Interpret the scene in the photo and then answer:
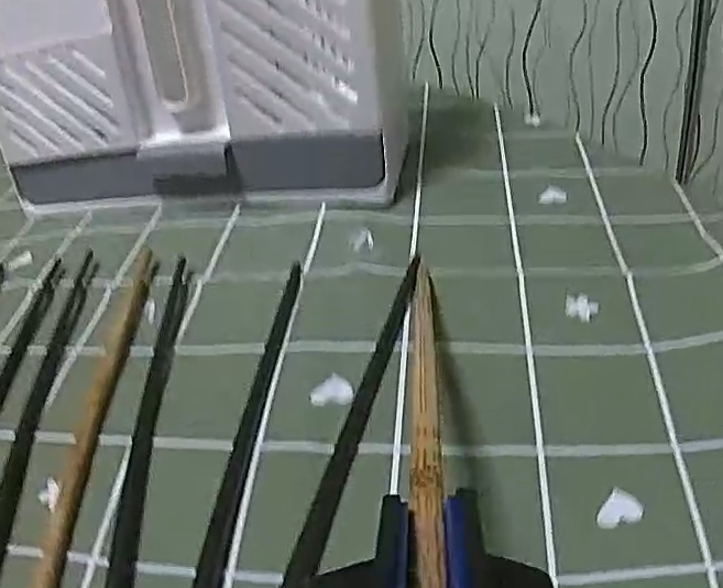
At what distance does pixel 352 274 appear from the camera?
12.01 inches

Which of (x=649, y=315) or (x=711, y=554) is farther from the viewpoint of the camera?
(x=649, y=315)

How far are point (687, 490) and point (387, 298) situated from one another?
5.74 inches

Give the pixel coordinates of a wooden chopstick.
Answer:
(424, 401)

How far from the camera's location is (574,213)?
336 mm

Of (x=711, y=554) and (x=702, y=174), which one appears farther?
(x=702, y=174)

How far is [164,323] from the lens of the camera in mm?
282

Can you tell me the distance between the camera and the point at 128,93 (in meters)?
0.34

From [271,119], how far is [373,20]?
0.07 meters

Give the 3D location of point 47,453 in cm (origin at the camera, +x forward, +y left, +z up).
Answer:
(23.6, 12.2, -5.8)

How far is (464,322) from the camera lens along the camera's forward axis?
0.27 m

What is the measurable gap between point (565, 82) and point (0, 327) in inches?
21.27

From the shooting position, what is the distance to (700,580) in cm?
16.8

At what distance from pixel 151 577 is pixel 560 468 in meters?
0.14

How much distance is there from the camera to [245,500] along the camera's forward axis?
0.696 feet

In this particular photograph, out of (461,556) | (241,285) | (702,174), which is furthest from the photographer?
(702,174)

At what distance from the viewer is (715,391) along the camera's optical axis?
22.5 centimetres

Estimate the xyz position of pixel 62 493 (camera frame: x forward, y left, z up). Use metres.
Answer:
(0.214, 0.107, -0.067)
